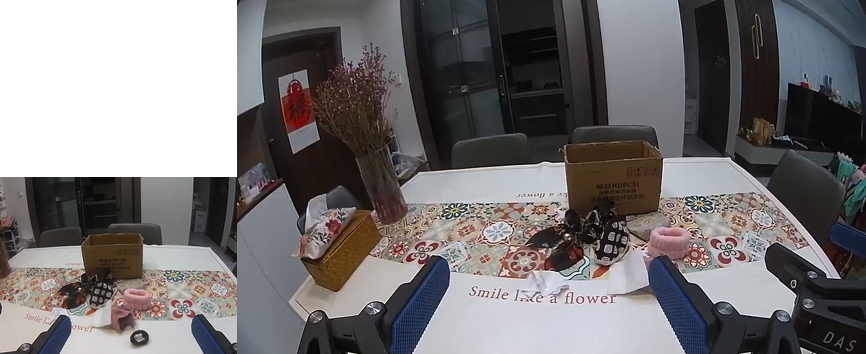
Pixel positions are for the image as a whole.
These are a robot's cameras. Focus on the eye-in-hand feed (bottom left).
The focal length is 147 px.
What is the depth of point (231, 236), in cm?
215.9
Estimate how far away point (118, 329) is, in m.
0.38
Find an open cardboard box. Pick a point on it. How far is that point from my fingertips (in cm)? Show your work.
Where the fingertips would meet: pixel (132, 313), depth: about 12.9 cm
Open cardboard box: pixel (113, 257), depth: about 54.3 cm
Forward = object depth - fingertip depth = 54.3 - 12.9 = 41.4 cm
Right of the fingertips: about -6.7 cm
Down from the fingertips: about -9.4 cm
Total distance = sqrt(forward^2 + right^2 + down^2) = sqrt(41.4^2 + (-6.7)^2 + (-9.4)^2) = 43.0 cm
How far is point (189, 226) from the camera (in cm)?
159.4
